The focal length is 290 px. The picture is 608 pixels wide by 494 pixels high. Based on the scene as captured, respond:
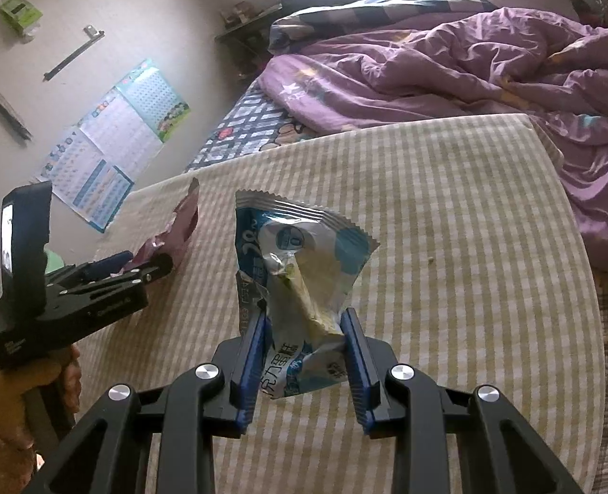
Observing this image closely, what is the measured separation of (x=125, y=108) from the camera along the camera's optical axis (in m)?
1.474

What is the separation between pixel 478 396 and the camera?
0.061 meters

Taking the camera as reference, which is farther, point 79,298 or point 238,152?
point 238,152

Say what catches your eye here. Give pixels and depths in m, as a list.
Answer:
- blanket (468, 235): 0.158 m
- pink wrapper (181, 230): 0.237 m

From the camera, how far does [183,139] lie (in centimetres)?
193.4

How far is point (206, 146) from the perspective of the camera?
1.134 metres

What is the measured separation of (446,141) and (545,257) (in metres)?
0.121

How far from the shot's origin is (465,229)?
16.1 cm

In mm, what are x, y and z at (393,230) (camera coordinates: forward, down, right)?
(183, -11, 58)

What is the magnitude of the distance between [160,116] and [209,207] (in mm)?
1923

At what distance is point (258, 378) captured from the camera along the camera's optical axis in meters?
0.090

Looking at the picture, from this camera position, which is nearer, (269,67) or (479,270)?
(479,270)

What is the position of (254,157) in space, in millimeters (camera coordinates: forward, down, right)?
(295, -94, -52)

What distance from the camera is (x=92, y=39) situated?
3.666ft

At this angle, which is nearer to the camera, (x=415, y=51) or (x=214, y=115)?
(x=415, y=51)

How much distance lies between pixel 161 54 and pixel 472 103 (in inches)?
82.56

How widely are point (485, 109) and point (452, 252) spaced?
68.1cm

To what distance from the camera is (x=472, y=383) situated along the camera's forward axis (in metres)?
0.115
